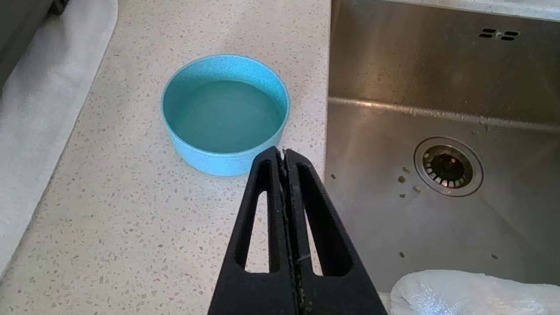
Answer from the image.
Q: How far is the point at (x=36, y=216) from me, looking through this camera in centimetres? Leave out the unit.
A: 30.5
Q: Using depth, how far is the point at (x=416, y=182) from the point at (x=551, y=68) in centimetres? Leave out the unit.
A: 23.5
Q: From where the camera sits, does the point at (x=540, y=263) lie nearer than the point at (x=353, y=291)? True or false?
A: false
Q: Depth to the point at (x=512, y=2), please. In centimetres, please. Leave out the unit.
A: 49.5
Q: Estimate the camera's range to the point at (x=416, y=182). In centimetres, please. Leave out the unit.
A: 54.9
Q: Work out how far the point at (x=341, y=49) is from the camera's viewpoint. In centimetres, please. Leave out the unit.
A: 54.2
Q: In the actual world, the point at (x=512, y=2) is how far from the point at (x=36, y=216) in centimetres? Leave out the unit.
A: 58.4
